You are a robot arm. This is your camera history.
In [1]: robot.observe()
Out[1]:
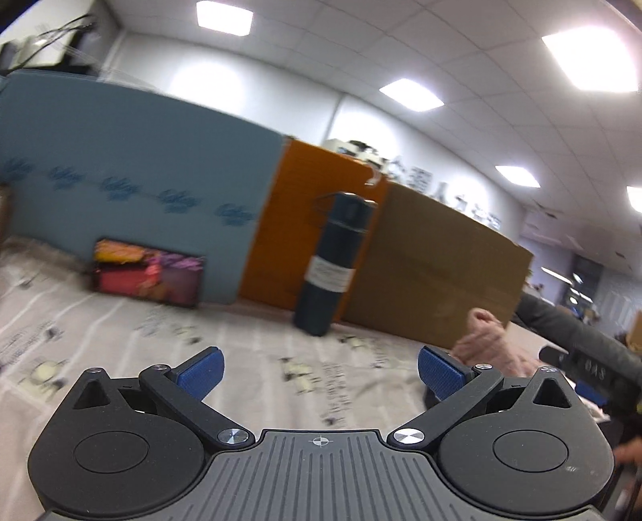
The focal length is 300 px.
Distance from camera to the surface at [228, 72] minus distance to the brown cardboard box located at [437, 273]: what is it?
255.9 centimetres
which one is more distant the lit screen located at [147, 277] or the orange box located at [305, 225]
The orange box
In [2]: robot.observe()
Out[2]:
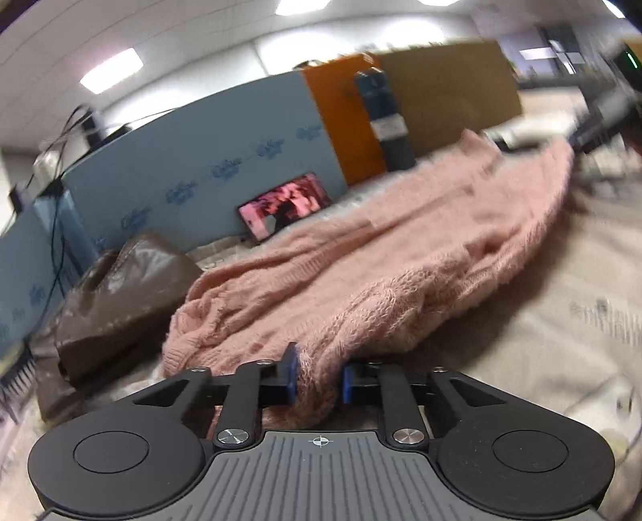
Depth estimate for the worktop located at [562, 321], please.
11.5 centimetres
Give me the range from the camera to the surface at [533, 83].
133.4 centimetres
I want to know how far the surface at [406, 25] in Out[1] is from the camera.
176.1 centimetres
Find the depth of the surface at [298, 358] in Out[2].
11.9 centimetres
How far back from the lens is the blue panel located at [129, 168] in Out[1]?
30.6 centimetres
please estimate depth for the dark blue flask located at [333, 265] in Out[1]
44.0 centimetres
